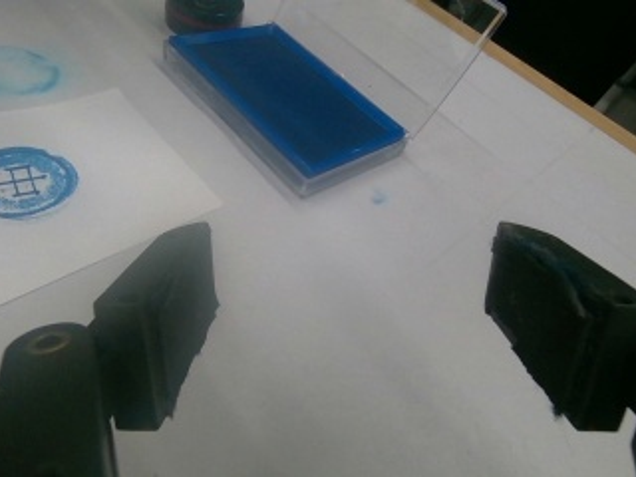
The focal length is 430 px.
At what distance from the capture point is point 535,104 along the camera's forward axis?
382 mm

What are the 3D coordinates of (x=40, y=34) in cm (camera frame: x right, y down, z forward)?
(-16.3, -12.0, 25.2)

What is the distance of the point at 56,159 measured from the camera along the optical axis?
0.197 m

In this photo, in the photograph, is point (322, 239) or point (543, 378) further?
point (322, 239)

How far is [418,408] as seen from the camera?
0.169 metres

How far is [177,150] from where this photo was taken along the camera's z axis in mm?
223

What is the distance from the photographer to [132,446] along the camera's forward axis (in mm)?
134

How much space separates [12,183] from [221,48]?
0.479ft

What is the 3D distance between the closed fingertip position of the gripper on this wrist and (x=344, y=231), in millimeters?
107

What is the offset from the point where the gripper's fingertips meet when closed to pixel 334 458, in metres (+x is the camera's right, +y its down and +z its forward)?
(-0.003, 0.069, 0.036)

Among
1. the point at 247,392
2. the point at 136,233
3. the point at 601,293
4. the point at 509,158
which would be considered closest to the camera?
the point at 601,293

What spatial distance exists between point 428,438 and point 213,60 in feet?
0.755

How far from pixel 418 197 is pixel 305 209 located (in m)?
0.073

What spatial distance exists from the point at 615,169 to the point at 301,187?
0.908ft

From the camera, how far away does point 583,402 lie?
0.070 m

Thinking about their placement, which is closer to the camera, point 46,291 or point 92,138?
point 46,291

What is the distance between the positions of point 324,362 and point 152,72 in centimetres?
20.1

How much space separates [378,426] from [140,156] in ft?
0.541

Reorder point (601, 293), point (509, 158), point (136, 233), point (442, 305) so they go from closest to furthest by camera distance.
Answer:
1. point (601, 293)
2. point (136, 233)
3. point (442, 305)
4. point (509, 158)

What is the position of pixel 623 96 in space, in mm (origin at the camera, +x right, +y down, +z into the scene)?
(1013, -472, 1424)

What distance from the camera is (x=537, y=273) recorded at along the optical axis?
7.9cm

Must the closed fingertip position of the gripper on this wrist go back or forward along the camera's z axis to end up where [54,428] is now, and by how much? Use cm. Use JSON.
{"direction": "back", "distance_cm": 6.2}

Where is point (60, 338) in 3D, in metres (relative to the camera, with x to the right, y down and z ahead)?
(-0.039, 0.015, 0.066)

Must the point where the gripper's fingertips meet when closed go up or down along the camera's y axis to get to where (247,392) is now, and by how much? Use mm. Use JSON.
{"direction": "down", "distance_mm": 49}

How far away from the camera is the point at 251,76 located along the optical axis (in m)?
0.259

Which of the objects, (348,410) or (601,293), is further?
(348,410)

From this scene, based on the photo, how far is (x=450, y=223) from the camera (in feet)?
0.805
